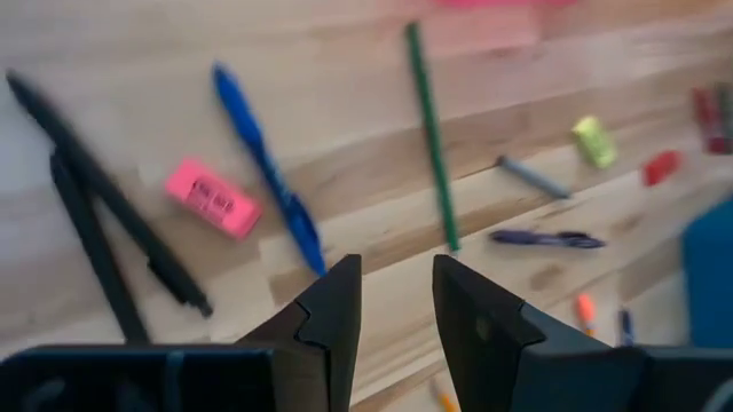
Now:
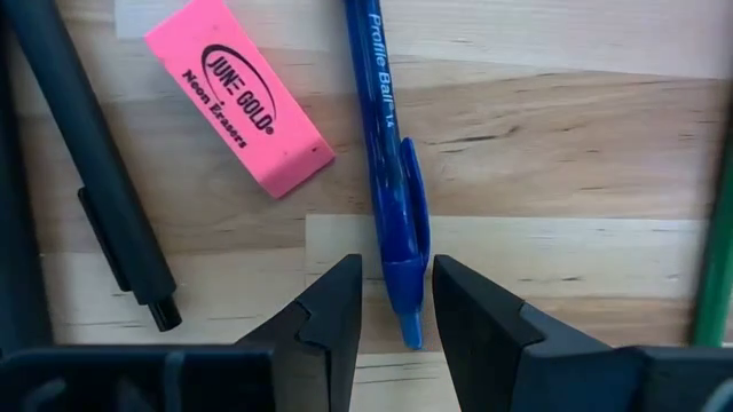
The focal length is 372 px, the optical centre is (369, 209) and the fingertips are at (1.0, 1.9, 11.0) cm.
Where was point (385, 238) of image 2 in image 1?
[299, 240]
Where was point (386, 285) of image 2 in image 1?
[305, 261]
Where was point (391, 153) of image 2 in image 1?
[289, 204]
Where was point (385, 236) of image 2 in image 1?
[298, 239]
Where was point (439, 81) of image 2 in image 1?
[300, 164]
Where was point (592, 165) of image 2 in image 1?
[377, 178]
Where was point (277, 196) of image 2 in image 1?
[241, 239]
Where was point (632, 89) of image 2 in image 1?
[381, 141]
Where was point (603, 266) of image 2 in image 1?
[398, 220]
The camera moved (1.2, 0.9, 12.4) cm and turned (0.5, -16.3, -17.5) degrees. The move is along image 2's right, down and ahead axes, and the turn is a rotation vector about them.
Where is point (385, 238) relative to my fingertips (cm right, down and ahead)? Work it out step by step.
Same point in image 1: (299, 240)
Lens distortion: small, but the shift is too small to rely on once the turn is undone
Estimated depth ≈ 9.9 cm
Right of the camera = (x - centre x) · depth / focal length = (385 - 369) · 9.9 / 372 = 0.4 cm
Down from the camera = (y - centre y) · depth / focal length = (238 - 209) · 9.9 / 372 = 0.8 cm
From the fingertips = (right, down, depth) - fingertips = (0.4, 0.8, 9.9) - (1.0, 1.9, 11.0) = (-0.6, -1.1, -1.1) cm
If I closed now, would that point be between the fingertips? maybe
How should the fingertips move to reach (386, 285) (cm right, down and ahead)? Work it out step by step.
Same point in image 1: (305, 261)
Lens distortion: small
Without the rotation = (305, 261) rotated by (-0.5, 16.3, 17.5) degrees = (397, 258)
Parallax in y = 258 - 285 = -27 px
Pixels from centre = 258 - 209 = 49 px
Depth = (focal length · move down - pixels from centre · move ahead) / parallax = (372 · 0.9 - 49 · 12.4) / (-27) = (334.8 - 607.6) / (-27) = -272.8 / (-27) = 10.1 cm
Right of the camera = (x - centre x) · depth / focal length = (386 - 369) · 10.1 / 372 = 0.5 cm
Down from the camera = (y - centre y) · depth / focal length = (285 - 209) · 10.1 / 372 = 2.1 cm
From the fingertips = (right, down, depth) - fingertips = (0.5, 2.1, 10.1) - (1.0, 1.9, 11.0) = (-0.5, 0.2, -0.9) cm
If I closed now, would that point be between the fingertips? yes
